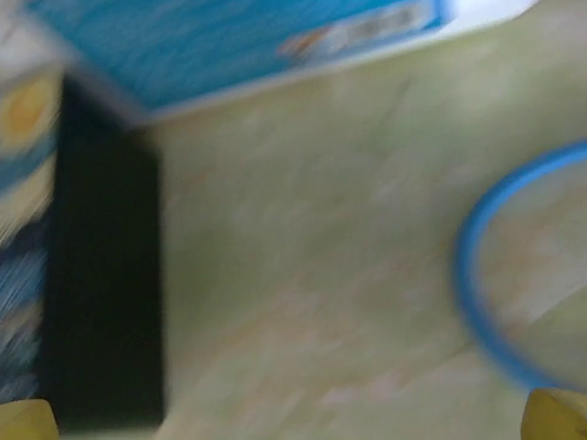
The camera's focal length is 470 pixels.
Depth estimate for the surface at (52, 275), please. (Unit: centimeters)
19.0 centimeters or so.
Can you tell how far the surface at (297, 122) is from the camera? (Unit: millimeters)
Somewhere near 275 millimeters.
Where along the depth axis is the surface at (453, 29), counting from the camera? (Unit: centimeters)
Estimated at 24.6 centimeters.
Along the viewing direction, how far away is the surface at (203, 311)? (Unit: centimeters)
Around 25.4 centimeters.
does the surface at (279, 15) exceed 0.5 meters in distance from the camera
No.
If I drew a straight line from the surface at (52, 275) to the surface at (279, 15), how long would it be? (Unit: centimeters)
Roughly 15.5 centimeters.
